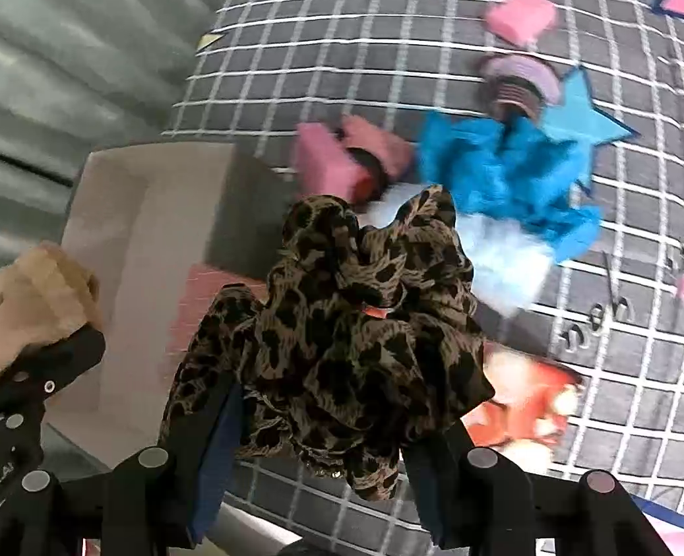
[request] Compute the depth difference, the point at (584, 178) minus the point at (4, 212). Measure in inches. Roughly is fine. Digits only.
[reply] -14
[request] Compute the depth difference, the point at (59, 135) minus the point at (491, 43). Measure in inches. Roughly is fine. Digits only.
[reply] 15
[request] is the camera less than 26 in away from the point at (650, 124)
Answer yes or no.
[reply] Yes
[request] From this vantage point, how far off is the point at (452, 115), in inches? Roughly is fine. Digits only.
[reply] 13
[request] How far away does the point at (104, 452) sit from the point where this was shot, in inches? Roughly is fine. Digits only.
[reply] 11
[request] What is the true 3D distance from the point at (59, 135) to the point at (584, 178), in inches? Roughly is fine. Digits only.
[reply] 38
